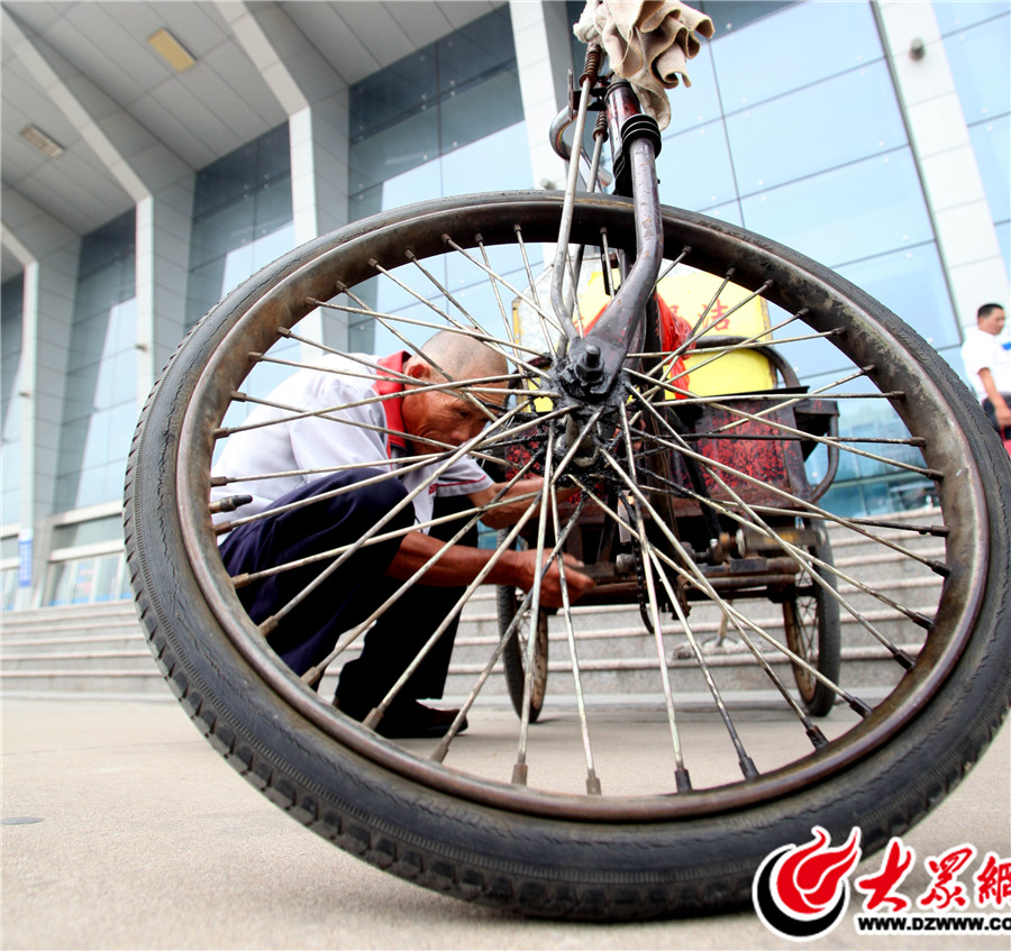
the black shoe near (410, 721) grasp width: 0.3 ft
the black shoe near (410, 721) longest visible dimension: 0.9 ft
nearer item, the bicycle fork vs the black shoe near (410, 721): the bicycle fork
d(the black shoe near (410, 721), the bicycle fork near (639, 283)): 3.8 ft
